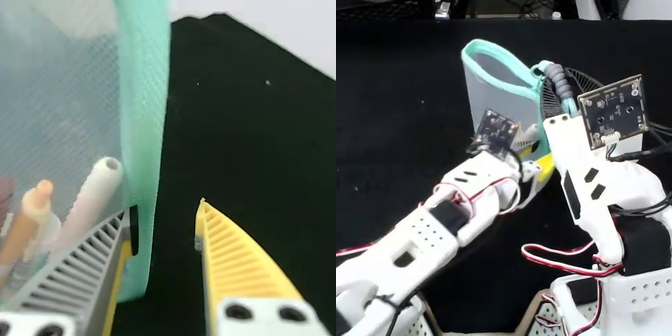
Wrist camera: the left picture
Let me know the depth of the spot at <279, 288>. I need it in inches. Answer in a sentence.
The depth of the spot at <279, 288> is 3.5 inches.
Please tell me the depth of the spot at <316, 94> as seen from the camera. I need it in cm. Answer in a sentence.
The distance between the lens and the spot at <316, 94> is 48.3 centimetres.
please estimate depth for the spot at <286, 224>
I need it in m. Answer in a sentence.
The z-distance from the camera to the spot at <286, 224> is 0.310 metres.
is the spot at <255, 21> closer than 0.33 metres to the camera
no
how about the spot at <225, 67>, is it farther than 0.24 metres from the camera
yes
